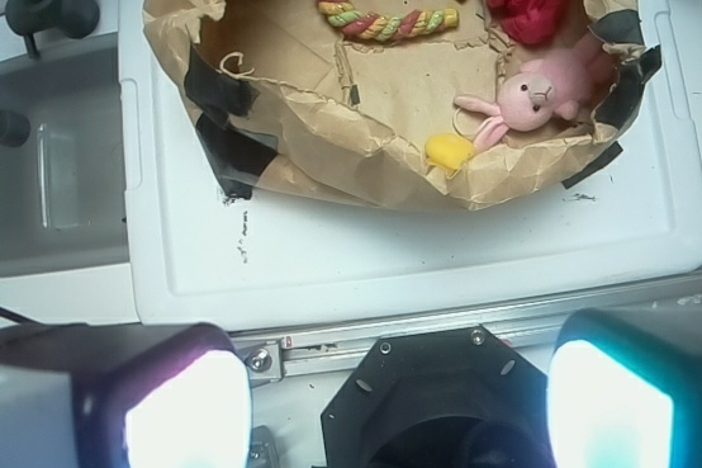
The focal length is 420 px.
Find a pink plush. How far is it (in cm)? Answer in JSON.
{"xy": [553, 84], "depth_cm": 25.9}
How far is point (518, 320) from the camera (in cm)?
28.1
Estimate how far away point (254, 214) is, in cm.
28.9
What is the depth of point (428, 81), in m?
0.297
